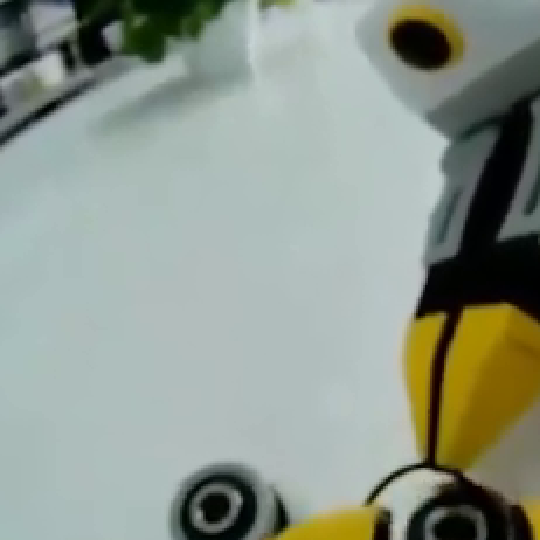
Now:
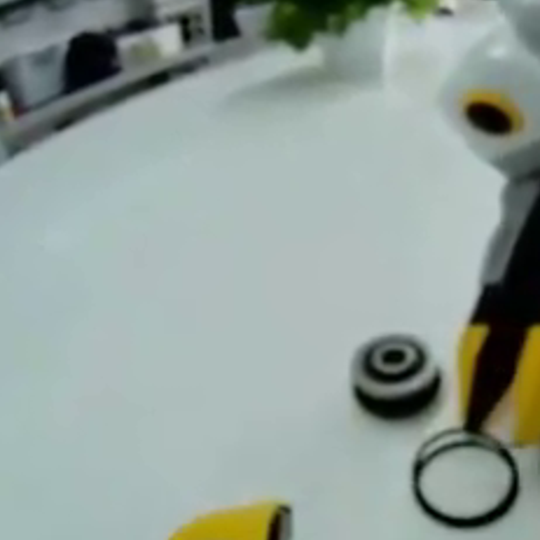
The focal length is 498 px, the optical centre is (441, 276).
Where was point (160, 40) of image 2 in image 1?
[42, 72]
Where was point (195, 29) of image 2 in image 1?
[74, 54]
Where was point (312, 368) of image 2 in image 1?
[142, 501]
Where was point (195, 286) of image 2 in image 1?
[28, 391]
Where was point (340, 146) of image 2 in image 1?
[189, 170]
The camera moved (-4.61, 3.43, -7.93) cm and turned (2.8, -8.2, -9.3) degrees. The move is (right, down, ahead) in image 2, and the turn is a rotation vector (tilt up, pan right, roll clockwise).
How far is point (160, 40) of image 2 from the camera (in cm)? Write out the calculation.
In image 1: (42, 72)
Lens distortion: too large to triangulate
Depth ≈ 204.6 cm
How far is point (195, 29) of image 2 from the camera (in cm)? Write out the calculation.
In image 1: (74, 54)
Lens distortion: too large to triangulate
Depth ≈ 236.4 cm
